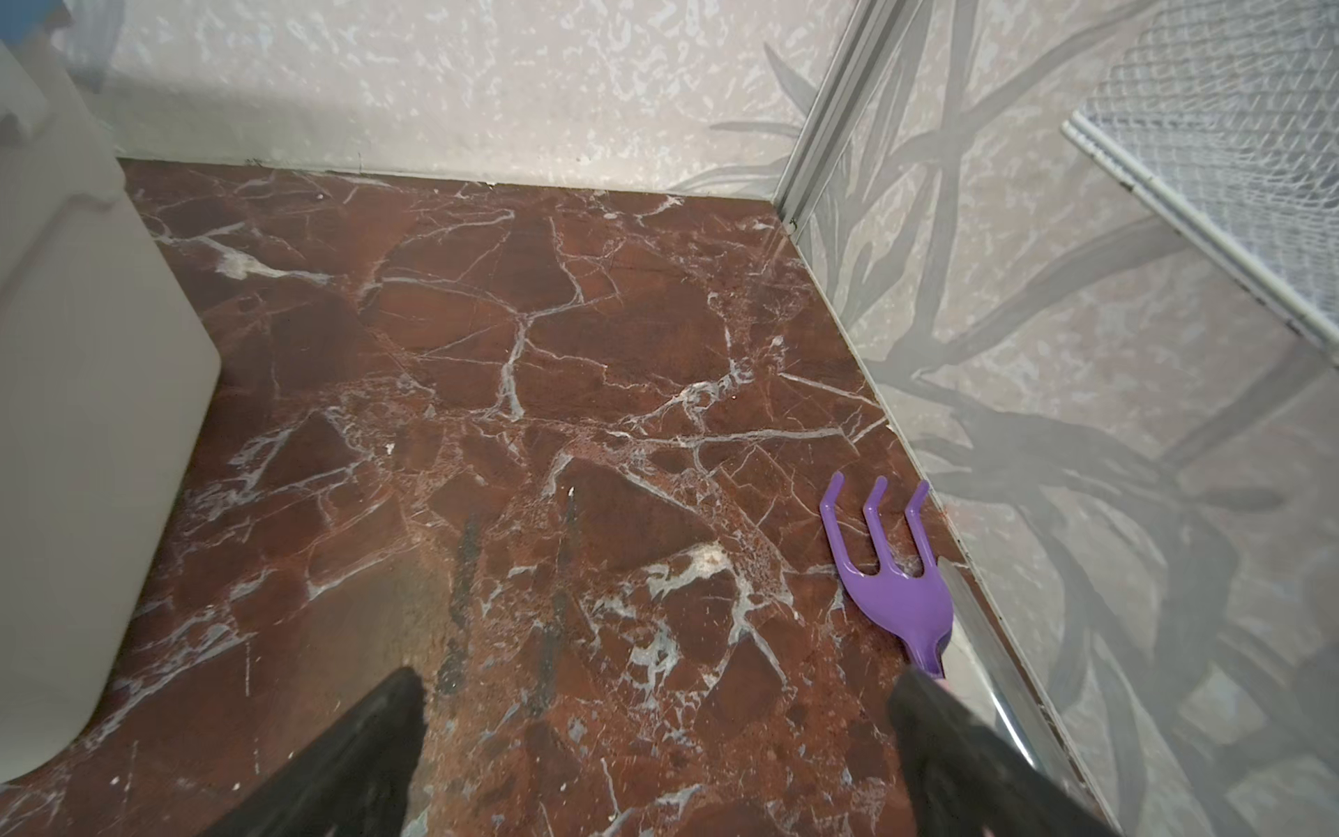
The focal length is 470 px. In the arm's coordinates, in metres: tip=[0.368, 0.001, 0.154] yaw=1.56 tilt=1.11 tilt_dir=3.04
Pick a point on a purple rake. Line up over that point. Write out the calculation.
Purple rake: at (894, 580)
Going straight down, the gripper lands at: (590, 748)
Offset right in the picture ≈ 0.173 m
Offset up in the picture ≈ 0.078 m
Picture right, in the arm's axes = (cos(yaw), sin(yaw)) = (cos(1.56), sin(1.56)) = (0.011, 1.000)
Picture up, in the arm's axes = (-sin(yaw), cos(yaw)) = (-1.000, 0.011)
Move = offset right × picture right + offset up × picture up = 0.173 × (0.011, 1.000) + 0.078 × (-1.000, 0.011) = (-0.076, 0.174) m
Target = tip + move = (0.368, 0.001) + (-0.076, 0.174) = (0.292, 0.175) m
Distance to move = √((-0.076)² + 0.174²) = 0.190 m
Lined up already (within 0.02 m)? 0.190 ≥ 0.02, so no
